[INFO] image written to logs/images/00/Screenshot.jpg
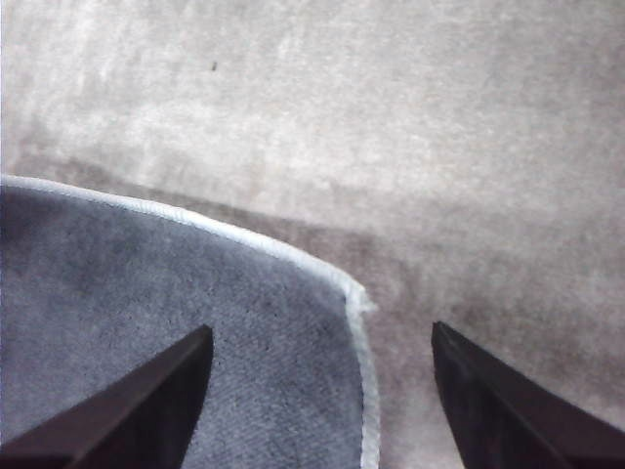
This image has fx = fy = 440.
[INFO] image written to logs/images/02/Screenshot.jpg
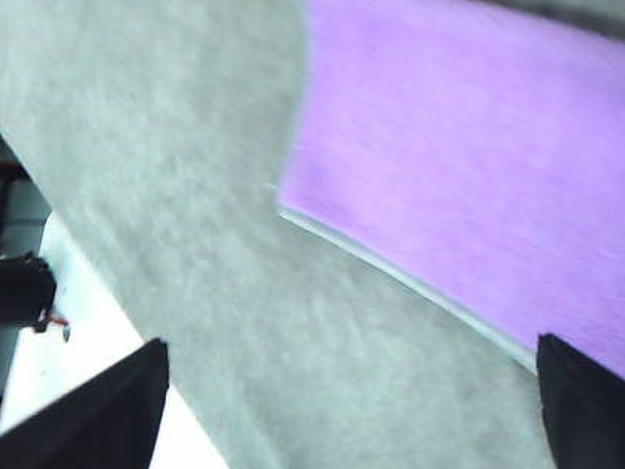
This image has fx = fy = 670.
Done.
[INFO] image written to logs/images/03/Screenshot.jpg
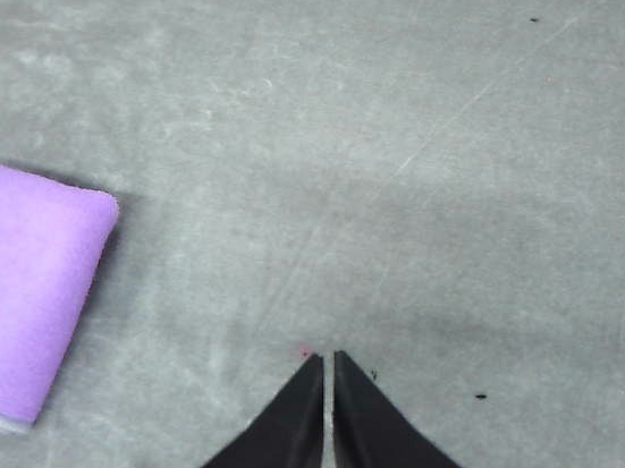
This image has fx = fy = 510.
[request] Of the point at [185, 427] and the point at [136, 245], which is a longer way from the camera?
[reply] The point at [136, 245]
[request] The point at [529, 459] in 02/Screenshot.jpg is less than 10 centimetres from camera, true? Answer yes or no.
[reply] No
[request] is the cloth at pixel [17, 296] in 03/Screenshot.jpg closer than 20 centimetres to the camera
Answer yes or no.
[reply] No
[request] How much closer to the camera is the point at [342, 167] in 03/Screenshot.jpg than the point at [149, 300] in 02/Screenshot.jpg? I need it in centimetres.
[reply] 19.3 centimetres
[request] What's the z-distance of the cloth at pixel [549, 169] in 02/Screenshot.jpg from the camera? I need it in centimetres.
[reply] About 24.5 centimetres
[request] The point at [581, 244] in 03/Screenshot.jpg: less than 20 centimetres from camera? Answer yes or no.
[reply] No
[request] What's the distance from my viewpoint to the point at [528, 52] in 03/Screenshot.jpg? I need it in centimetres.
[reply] About 33.1 centimetres
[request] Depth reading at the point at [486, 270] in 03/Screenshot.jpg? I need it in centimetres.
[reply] About 27.7 centimetres
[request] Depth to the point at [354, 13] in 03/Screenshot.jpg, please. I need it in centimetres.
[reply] About 35.8 centimetres
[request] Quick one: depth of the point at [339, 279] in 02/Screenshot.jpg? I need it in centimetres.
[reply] About 34.4 centimetres
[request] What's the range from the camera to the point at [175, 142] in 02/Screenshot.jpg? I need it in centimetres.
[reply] About 47.3 centimetres
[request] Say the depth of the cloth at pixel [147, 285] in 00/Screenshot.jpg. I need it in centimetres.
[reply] About 19.2 centimetres
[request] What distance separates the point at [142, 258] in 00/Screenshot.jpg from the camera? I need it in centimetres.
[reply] About 19.6 centimetres
